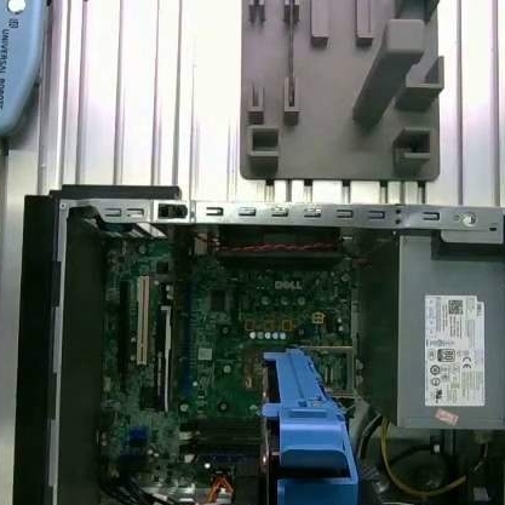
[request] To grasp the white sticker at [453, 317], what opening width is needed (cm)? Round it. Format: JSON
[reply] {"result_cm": 4}
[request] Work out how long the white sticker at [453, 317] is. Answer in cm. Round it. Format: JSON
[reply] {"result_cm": 8}
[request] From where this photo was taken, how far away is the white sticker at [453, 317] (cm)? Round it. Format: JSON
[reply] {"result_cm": 34}
